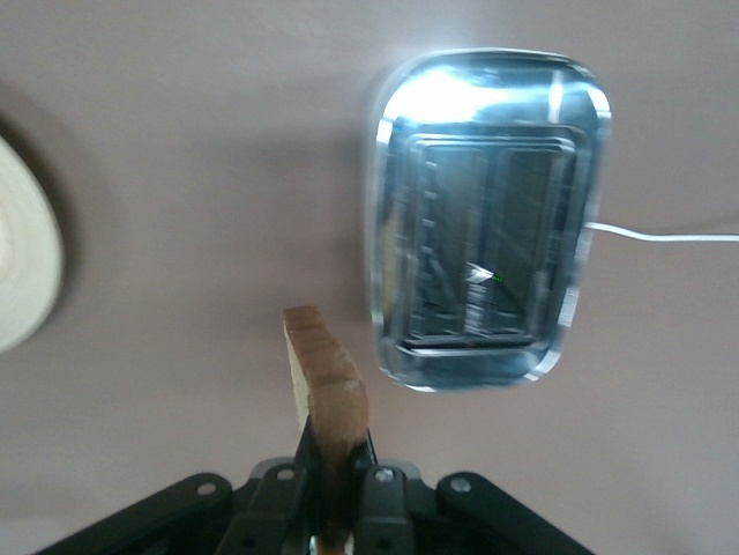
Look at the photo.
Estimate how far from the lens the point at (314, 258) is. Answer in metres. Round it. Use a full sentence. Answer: The camera sees the point at (314, 258) at a depth of 0.50 metres.
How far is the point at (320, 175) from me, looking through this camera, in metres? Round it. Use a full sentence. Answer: The range from the camera to the point at (320, 175) is 0.47 metres.
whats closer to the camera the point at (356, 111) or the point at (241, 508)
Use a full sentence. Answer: Of the point at (356, 111) and the point at (241, 508), the one in front from the camera's view is the point at (241, 508).
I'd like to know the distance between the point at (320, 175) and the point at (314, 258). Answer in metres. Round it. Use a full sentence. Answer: Measured in 3D, the distance from the point at (320, 175) to the point at (314, 258) is 0.09 metres.
